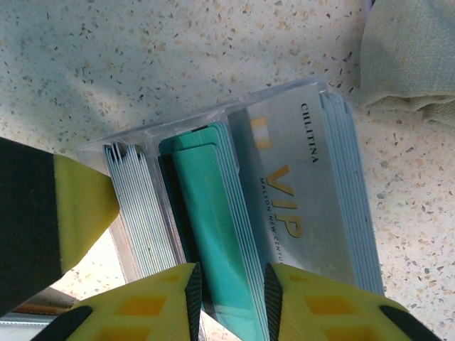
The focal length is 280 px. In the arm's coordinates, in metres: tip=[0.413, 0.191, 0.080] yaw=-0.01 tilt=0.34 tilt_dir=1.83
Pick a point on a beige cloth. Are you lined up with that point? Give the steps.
Beige cloth: at (408, 42)
Going straight down, the gripper lands at: (233, 273)
Gap right in the image ≈ 0.061 m
Gap up in the image ≈ 0.079 m
Image right, in the arm's axes = (cos(yaw), sin(yaw)) = (cos(-0.01), sin(-0.01)) = (1.000, -0.010)
Image up, in the arm's axes = (-sin(yaw), cos(yaw)) = (0.010, 1.000)
Move = gap right × image right + gap up × image up = 0.061 × (1.000, -0.010) + 0.079 × (0.010, 1.000) = (0.062, 0.078) m
Goal = tip + move = (0.413, 0.191) + (0.062, 0.078) = (0.475, 0.269) m
Length of the move = √(0.062² + 0.078²) = 0.100 m
Lined up (within 0.02 m)? 0.100 ≥ 0.02, so no
